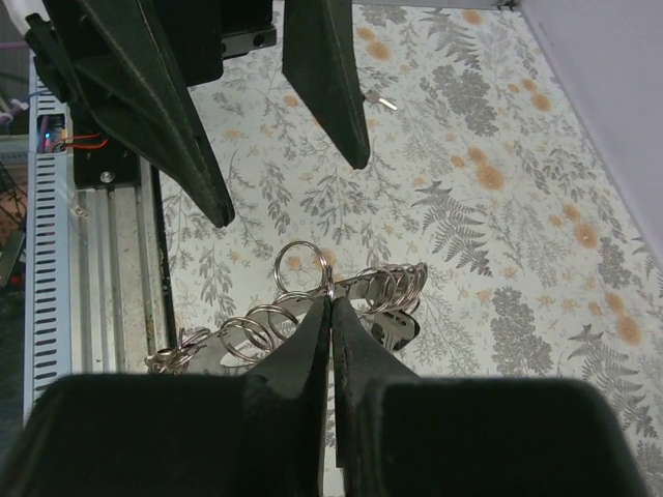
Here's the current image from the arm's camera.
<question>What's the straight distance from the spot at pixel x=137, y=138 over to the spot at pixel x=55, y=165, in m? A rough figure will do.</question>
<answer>0.40 m</answer>
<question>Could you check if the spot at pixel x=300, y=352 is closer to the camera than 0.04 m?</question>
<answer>nope</answer>
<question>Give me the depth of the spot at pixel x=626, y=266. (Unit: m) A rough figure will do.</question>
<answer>0.61 m</answer>
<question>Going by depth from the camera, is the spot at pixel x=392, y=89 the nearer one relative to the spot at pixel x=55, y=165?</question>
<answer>nope</answer>
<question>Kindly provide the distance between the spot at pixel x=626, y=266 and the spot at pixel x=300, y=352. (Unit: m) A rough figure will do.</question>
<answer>0.68 m</answer>
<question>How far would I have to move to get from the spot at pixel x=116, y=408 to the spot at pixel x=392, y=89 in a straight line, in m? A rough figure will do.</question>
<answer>0.67 m</answer>
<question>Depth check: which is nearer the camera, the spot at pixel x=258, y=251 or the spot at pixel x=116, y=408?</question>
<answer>the spot at pixel x=116, y=408</answer>
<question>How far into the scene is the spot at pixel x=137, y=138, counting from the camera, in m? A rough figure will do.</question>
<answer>0.16 m</answer>
